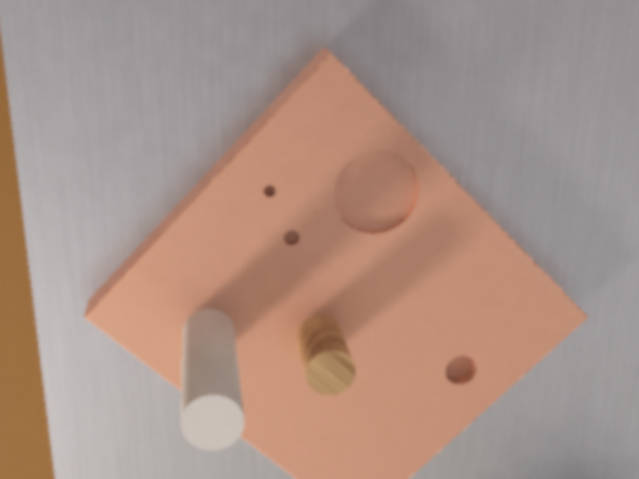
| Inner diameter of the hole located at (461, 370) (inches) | 0.5 inches |
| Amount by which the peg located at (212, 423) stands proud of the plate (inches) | 2.6 inches |
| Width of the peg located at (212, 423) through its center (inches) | 0.8 inches |
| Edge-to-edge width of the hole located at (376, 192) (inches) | 1.2 inches |
